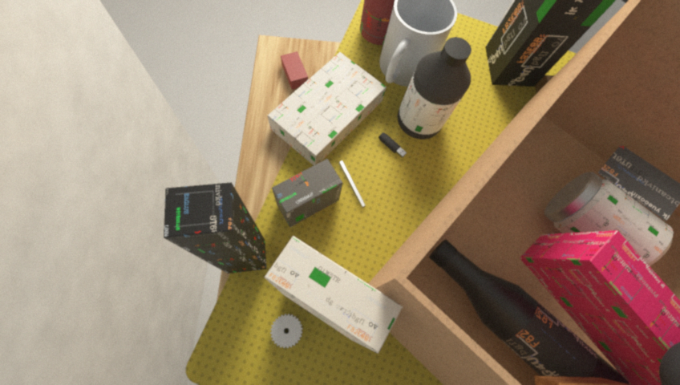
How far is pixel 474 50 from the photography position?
1.883 feet

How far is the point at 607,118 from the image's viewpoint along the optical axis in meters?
0.47

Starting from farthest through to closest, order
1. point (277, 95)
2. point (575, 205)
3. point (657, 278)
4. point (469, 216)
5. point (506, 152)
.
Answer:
point (277, 95) > point (469, 216) > point (575, 205) > point (657, 278) > point (506, 152)

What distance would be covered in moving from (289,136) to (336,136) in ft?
0.20

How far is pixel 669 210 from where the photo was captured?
0.40 metres

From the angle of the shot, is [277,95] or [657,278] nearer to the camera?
[657,278]

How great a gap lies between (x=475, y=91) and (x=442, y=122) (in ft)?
0.39

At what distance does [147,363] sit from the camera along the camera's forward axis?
2.464 feet

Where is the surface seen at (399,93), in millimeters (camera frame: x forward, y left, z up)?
(534, -90, 150)

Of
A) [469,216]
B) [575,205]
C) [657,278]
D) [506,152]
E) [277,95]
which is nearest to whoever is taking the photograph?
[506,152]

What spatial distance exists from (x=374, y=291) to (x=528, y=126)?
0.557 feet

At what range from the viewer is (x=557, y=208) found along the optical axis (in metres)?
0.43

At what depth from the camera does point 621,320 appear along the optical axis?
1.015ft

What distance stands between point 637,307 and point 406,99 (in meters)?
0.32

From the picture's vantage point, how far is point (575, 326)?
433 millimetres

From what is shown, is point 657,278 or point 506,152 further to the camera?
point 657,278

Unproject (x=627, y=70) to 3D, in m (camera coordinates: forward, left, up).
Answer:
(0.414, -0.337, 0.143)

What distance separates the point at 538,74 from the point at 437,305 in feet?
1.23

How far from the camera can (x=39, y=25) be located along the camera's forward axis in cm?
41.6

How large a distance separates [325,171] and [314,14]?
4.333 feet

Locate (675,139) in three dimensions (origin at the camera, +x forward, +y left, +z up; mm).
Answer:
(429, -407, 65)

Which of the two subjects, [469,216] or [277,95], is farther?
[277,95]

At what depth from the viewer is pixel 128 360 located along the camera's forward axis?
2.209 feet
